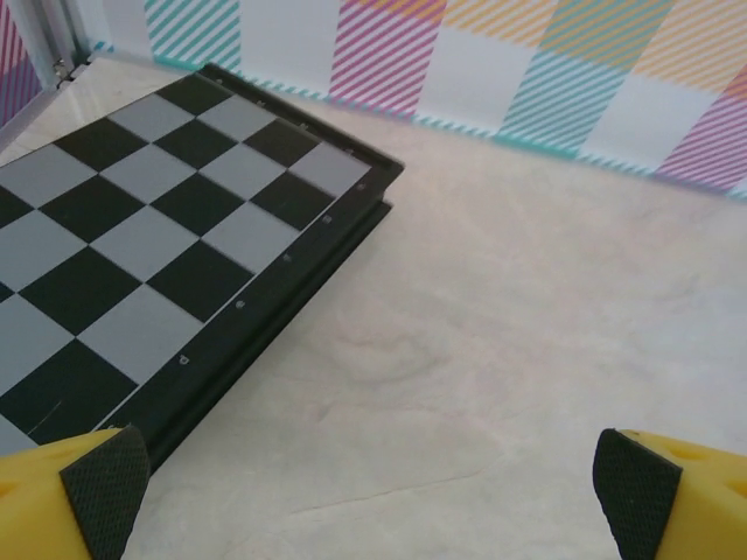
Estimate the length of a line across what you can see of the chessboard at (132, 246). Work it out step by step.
True size ~ 18.2 cm
Endpoints: (30, 154), (255, 358)
Size in the image = sqrt((255 - 30)**2 + (358 - 154)**2) = 304 px
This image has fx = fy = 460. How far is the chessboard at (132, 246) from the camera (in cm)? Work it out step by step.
Distance = focal length * true size / size in the image = 460 * 18.2 / 304 = 27.5 cm
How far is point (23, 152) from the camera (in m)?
0.325
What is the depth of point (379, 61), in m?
0.420
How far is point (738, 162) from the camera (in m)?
0.459
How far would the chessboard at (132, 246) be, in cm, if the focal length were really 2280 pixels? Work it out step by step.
Distance = focal length * true size / size in the image = 2280 * 18.2 / 304 = 136.5 cm
